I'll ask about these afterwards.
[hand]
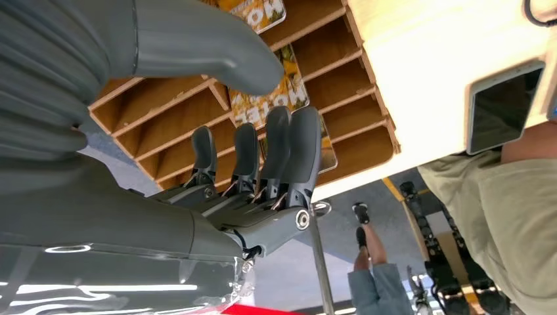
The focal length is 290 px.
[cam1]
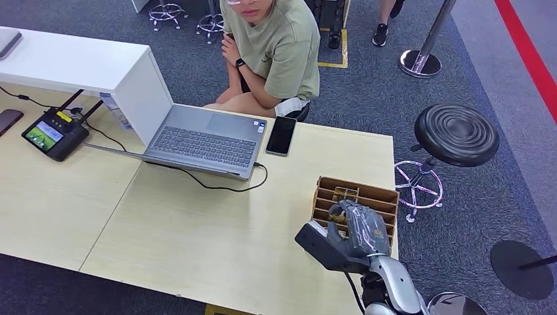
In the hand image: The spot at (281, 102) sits 193 mm from the camera.
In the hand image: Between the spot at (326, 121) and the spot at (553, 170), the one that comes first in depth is the spot at (326, 121).
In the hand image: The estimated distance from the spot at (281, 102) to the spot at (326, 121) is 51 mm.
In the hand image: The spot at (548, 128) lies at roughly 515 mm from the camera.
